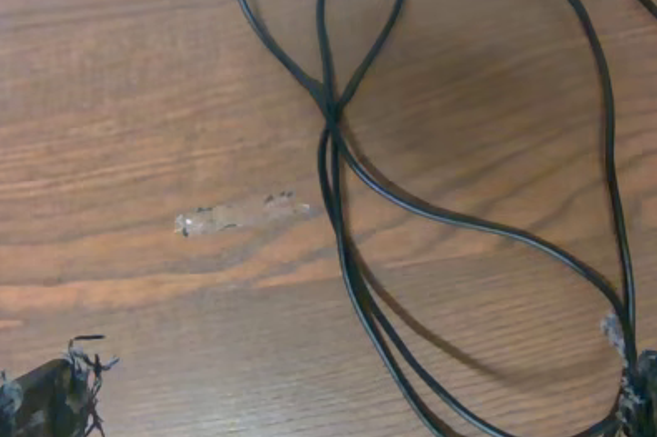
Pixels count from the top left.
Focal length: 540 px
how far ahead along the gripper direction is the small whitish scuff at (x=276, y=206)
0.224 m
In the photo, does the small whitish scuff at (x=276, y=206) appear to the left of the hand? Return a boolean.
True
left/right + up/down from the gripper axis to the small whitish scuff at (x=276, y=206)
Left 0.042 m; down 0.061 m
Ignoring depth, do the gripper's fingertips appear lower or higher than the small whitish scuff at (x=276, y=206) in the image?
Lower
